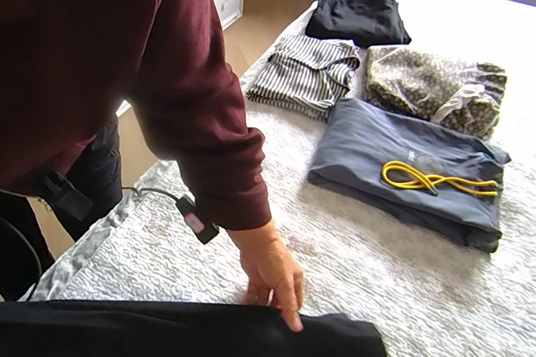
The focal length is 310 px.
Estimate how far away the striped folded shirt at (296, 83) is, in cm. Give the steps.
Edge pixels: (264, 65), (349, 90)
Actual size ≈ 22.0 cm
Apparent size = √((349 - 264)² + (90 - 65)²) = 89 px
Depth = focal length · actual size / apparent size = 310 · 22.0 / 89 = 76.6 cm
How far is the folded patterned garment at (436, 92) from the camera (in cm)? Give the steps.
Edge pixels: (365, 73), (501, 103)
Actual size ≈ 31.9 cm
Apparent size = √((501 - 365)² + (103 - 73)²) = 139 px
Depth = focal length · actual size / apparent size = 310 · 31.9 / 139 = 71.1 cm
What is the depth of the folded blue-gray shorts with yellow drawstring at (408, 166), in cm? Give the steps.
Edge pixels: (313, 157), (502, 234)
Actual size ≈ 39.2 cm
Apparent size = √((502 - 313)² + (234 - 157)²) = 204 px
Depth = focal length · actual size / apparent size = 310 · 39.2 / 204 = 59.6 cm
